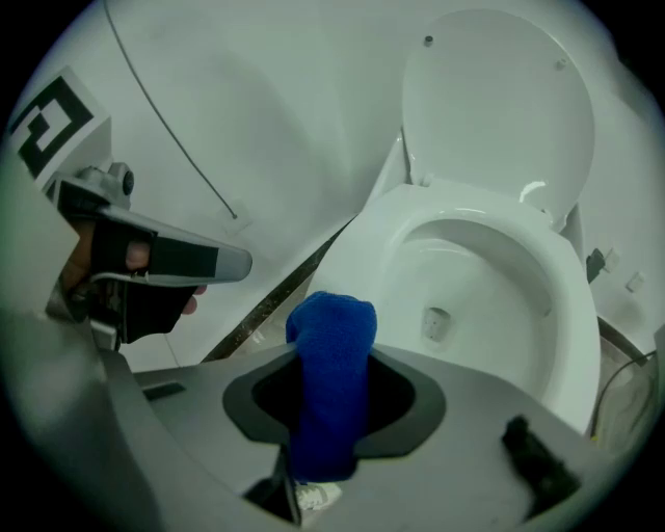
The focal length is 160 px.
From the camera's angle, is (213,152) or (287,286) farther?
(287,286)

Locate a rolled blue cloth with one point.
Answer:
(330, 384)

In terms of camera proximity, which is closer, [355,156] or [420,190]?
[420,190]

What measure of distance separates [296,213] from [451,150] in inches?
21.43

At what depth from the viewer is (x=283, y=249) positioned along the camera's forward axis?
622 millimetres

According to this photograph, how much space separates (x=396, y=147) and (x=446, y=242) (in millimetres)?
219

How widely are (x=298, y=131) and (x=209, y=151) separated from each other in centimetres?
32.5

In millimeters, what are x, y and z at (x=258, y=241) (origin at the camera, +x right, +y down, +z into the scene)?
(-272, -81, 521)

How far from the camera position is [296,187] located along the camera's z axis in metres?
0.57

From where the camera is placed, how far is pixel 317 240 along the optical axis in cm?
75.9

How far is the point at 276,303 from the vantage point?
2.147 feet

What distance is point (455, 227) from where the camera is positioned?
0.23m

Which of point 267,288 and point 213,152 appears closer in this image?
point 213,152

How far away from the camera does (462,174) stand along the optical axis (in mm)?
224

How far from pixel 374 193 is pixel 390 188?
4.2 cm

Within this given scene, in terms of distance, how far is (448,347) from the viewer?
306 mm

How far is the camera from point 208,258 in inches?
3.00

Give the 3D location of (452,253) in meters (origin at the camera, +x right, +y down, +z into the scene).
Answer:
(0.239, -0.023, 0.276)
